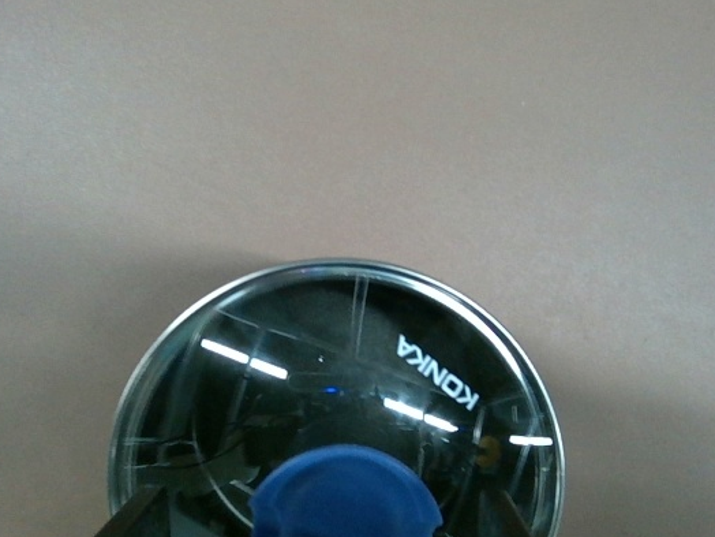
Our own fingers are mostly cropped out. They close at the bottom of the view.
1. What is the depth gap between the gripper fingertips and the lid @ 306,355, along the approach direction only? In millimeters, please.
32 millimeters.
